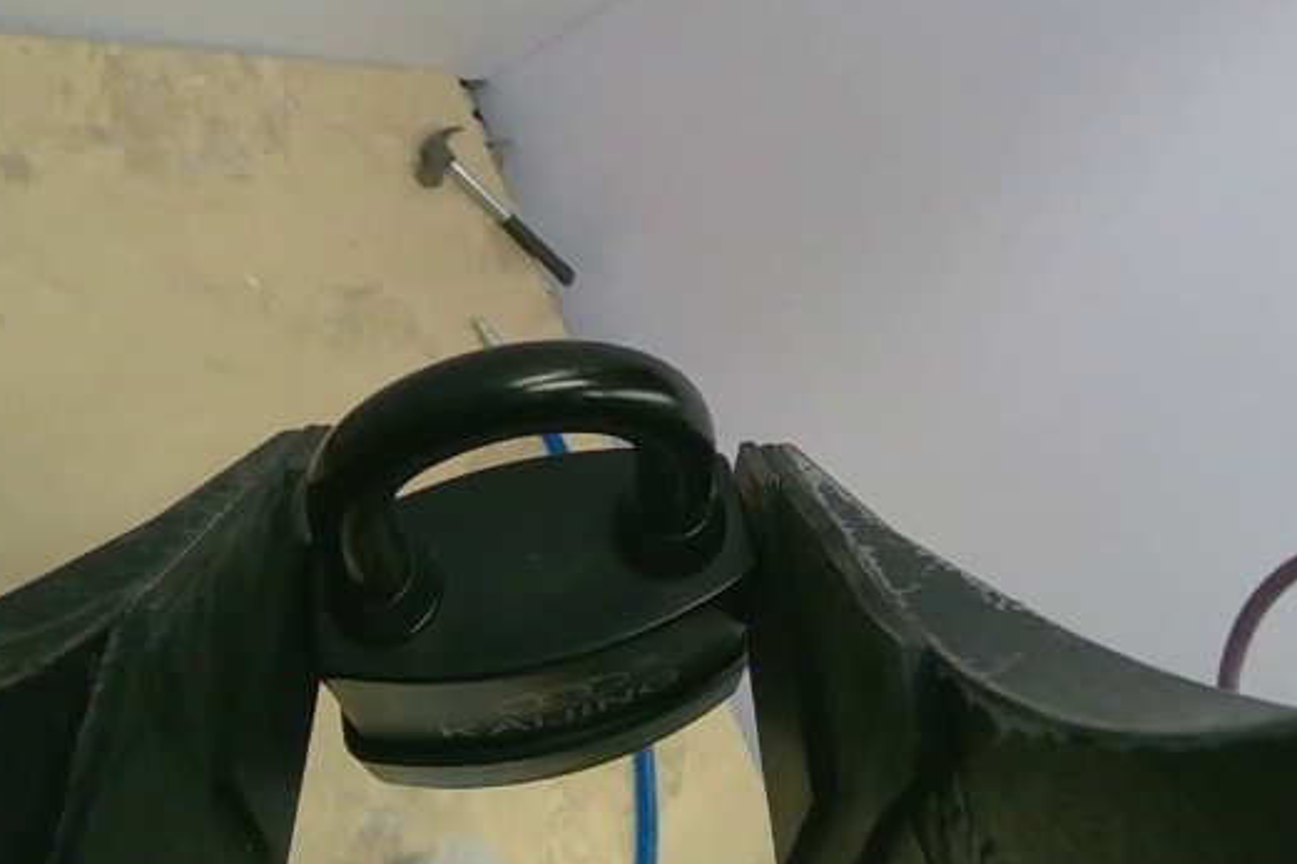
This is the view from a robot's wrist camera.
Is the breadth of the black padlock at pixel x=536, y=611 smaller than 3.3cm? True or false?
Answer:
false
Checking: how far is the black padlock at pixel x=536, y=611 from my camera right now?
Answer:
Maybe 113mm.
